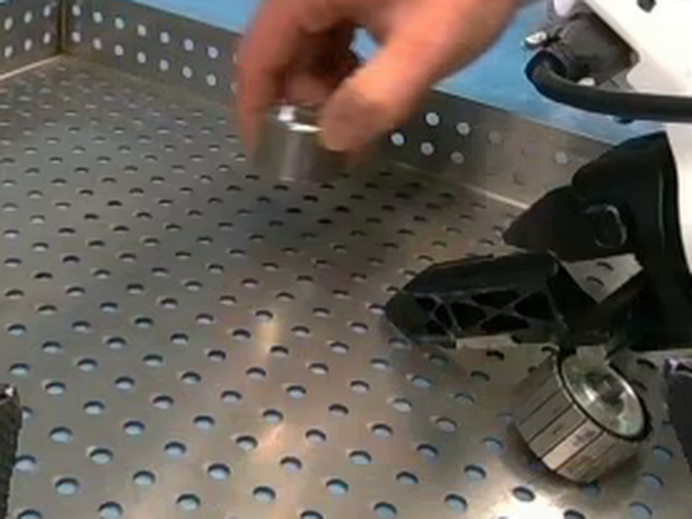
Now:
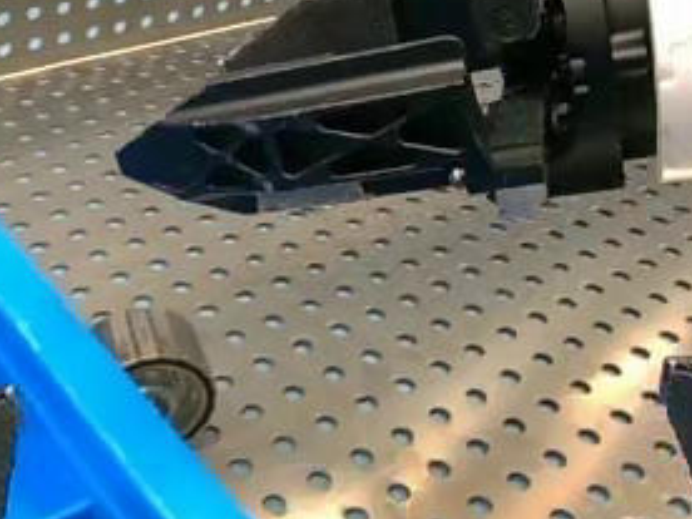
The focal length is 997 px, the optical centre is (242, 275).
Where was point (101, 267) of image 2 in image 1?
out of view
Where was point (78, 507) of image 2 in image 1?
out of view
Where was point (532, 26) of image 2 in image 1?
moved
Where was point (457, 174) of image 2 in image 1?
moved
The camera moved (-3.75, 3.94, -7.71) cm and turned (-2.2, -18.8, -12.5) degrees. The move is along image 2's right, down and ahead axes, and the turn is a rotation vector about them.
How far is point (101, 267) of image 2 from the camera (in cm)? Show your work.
In image 1: out of view, so can't triangulate
Depth: about 36.3 cm
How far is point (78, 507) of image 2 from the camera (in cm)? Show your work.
In image 1: out of view, so can't triangulate
Depth: about 19.6 cm
